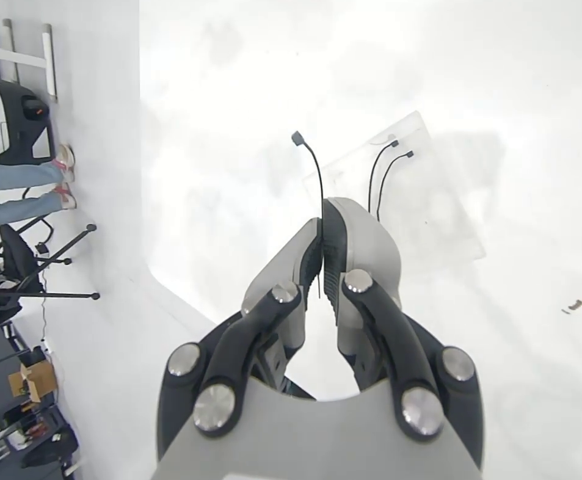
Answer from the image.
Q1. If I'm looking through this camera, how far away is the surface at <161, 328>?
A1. 209 cm

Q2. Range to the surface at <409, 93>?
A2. 18 cm

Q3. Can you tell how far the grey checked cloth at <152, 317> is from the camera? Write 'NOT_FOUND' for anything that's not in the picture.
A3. NOT_FOUND

